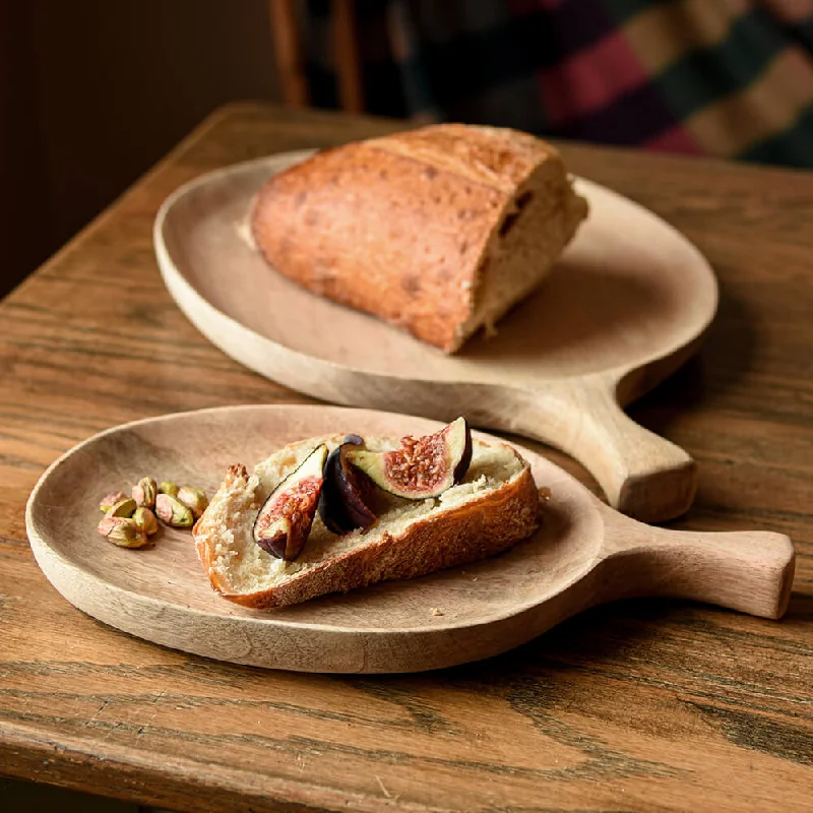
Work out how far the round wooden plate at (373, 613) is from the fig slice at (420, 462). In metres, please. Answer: approx 0.065 m
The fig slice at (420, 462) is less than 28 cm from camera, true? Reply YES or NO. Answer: NO
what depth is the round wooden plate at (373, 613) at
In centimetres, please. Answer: Close to 62.0 cm.
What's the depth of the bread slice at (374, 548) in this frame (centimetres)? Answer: Approximately 62.3 cm.
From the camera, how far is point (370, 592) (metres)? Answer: Looks like 0.632 m.
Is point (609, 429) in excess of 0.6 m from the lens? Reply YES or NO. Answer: YES
